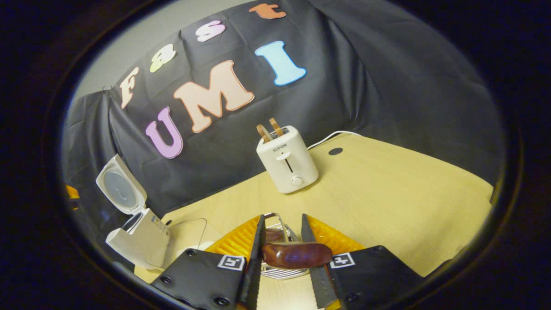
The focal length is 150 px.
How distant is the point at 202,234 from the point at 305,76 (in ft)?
2.791

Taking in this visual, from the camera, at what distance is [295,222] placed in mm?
293

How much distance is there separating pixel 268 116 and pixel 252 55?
40.4cm

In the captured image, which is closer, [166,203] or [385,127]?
[385,127]

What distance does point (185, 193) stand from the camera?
0.766 metres

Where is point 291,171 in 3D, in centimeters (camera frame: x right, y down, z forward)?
(4.0, 4.6, 37.0)

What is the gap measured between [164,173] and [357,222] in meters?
0.991

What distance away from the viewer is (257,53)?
610 mm

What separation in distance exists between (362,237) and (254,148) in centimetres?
63.2

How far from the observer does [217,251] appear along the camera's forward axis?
7.3cm

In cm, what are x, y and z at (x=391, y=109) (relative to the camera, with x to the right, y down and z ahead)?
(61.0, -27.8, 57.4)

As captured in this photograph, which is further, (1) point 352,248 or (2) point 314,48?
(2) point 314,48

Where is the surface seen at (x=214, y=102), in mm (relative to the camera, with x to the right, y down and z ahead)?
(-308, -297, 663)

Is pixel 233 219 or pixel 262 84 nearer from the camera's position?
pixel 233 219

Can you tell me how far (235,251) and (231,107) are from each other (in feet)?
2.335

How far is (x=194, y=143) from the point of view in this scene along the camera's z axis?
709mm

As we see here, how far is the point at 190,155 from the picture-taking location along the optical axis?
0.725 m

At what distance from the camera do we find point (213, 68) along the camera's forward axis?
0.618m

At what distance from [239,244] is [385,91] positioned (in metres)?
0.881

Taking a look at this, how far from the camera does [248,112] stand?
682mm

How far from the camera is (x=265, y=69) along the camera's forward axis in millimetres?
631

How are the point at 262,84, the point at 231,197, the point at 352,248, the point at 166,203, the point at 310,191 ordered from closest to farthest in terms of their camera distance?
the point at 352,248, the point at 310,191, the point at 231,197, the point at 262,84, the point at 166,203

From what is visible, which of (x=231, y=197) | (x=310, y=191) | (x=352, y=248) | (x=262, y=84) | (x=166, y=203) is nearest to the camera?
(x=352, y=248)
